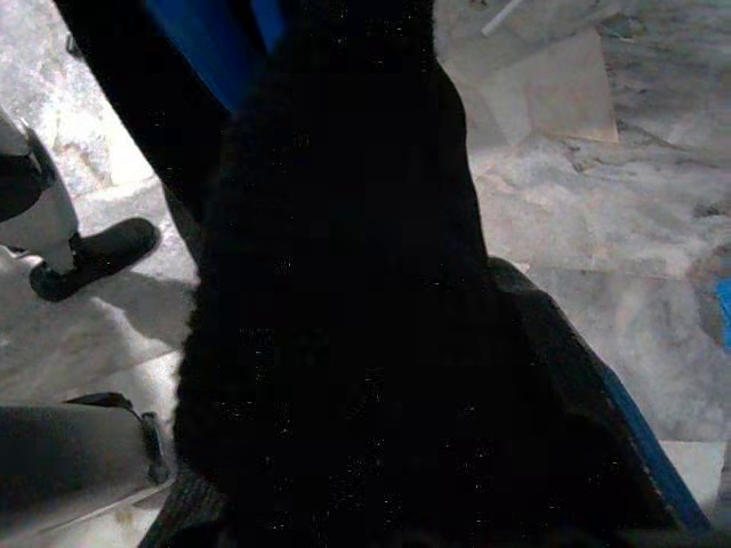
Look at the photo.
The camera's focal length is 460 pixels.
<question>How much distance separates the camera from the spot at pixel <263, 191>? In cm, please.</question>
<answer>It's 5.9 centimeters away.</answer>
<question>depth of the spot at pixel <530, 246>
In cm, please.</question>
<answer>I'd say 86.5 centimeters.</answer>
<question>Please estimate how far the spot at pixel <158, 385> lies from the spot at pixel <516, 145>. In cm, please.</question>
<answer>approx 78.8 centimeters</answer>
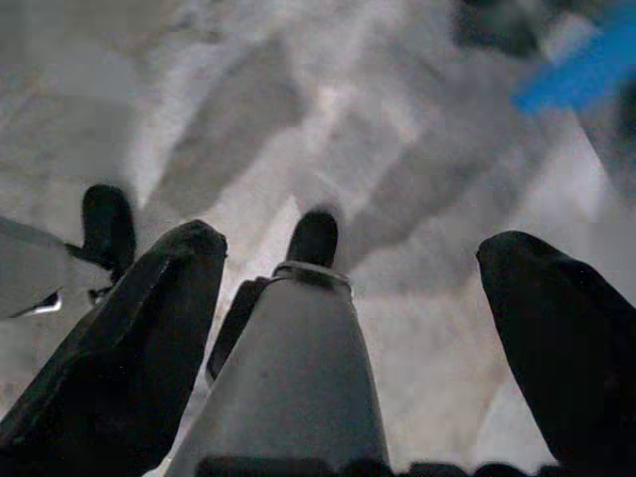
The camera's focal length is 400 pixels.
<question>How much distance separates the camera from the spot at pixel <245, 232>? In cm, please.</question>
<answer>It's 61.2 centimeters away.</answer>
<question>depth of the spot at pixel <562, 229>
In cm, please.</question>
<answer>I'd say 62.9 centimeters.</answer>
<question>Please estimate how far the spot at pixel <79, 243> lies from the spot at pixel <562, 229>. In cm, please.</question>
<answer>approx 74.2 centimeters</answer>
